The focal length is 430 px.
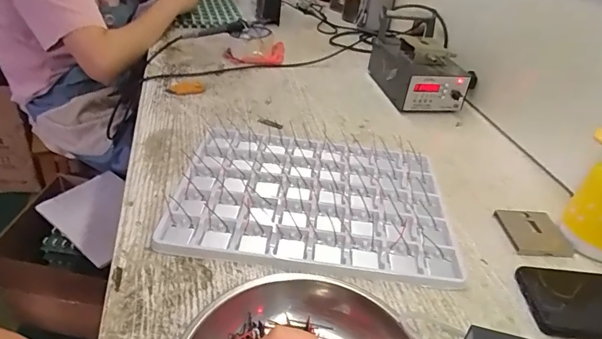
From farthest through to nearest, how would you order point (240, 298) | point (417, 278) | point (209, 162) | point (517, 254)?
point (209, 162)
point (517, 254)
point (417, 278)
point (240, 298)

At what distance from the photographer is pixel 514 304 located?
40.9 cm

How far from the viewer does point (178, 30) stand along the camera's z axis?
924 millimetres

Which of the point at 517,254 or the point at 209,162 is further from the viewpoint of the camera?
the point at 209,162

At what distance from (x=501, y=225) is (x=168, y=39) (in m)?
0.708

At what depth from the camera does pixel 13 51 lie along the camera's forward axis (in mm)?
894

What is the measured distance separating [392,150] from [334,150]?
0.084 m

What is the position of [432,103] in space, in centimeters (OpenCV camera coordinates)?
(22.1, -11.1, 71.4)

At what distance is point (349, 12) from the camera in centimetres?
113.0

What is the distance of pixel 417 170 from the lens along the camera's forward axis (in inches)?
22.30

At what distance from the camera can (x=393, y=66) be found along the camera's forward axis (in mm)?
774

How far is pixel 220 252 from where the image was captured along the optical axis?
0.417 meters

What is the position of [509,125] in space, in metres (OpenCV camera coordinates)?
(0.348, -0.074, 0.710)

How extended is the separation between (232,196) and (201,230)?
0.206ft

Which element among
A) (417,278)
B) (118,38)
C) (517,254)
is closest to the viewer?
(417,278)

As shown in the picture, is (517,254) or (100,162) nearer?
(517,254)

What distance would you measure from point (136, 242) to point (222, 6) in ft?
2.542

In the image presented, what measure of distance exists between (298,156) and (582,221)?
335 millimetres

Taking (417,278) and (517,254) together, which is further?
(517,254)

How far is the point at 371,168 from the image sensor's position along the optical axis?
0.560 meters

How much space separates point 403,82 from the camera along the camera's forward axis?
0.726 metres

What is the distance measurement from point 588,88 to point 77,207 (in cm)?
96.1

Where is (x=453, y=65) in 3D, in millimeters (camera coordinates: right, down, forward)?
(258, -175, 719)
